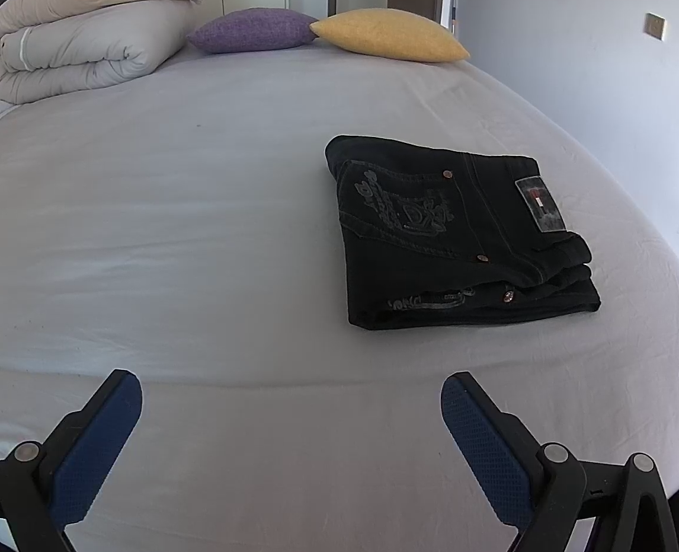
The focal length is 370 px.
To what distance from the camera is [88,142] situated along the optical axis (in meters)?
0.472

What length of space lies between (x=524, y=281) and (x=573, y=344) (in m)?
0.072

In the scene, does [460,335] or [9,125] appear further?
[9,125]

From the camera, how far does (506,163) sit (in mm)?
393

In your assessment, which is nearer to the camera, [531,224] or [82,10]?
[531,224]

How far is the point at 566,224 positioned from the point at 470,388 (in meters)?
0.380

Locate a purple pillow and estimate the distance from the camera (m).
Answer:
(252, 29), 0.866 m

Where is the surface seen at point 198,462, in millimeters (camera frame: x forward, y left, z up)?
(180, 78, -108)

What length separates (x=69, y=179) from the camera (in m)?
0.388

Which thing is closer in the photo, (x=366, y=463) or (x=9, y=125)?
(x=366, y=463)

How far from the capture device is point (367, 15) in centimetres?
83.6

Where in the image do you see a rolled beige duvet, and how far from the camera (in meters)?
[77,35], 0.628 meters

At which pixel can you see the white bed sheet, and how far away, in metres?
(154, 242), 0.310 metres

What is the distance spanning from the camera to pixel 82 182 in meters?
0.384

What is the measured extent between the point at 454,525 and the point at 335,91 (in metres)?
0.681

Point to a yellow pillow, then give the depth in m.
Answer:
(391, 35), 0.831 m

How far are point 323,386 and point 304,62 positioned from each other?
817mm

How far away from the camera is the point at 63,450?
5.8 centimetres

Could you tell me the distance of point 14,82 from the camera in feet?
2.183

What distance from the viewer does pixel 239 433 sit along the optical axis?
19.7cm

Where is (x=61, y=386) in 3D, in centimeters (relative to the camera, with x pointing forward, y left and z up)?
(19.5, 19.2, -8.0)
